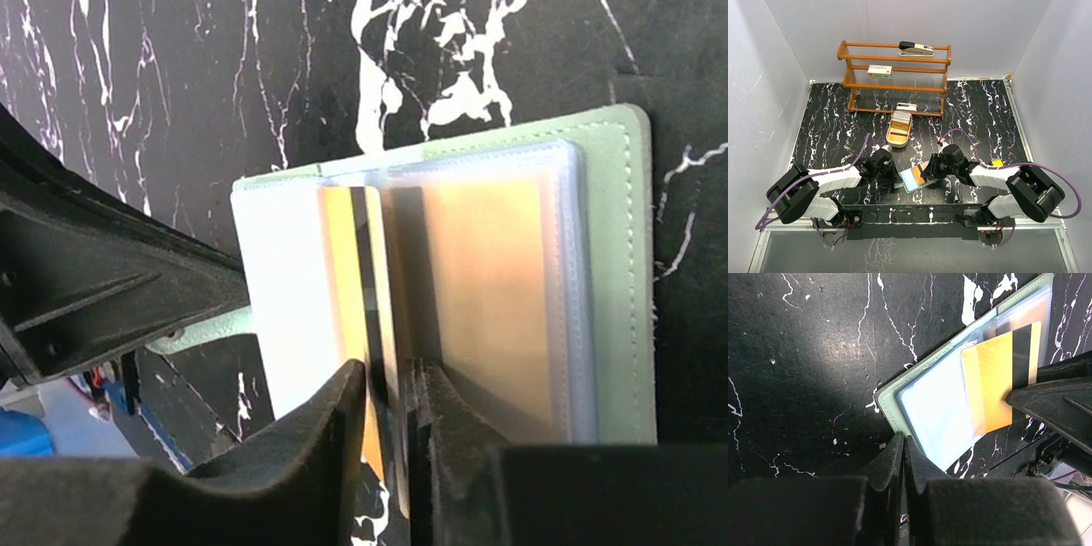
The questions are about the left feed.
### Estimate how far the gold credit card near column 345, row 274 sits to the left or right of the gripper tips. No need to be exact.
left 12mm

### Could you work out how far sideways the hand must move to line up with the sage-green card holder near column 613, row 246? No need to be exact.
right 50mm

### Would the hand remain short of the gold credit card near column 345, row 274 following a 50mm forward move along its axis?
no

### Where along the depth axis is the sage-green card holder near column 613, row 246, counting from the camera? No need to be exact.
113mm

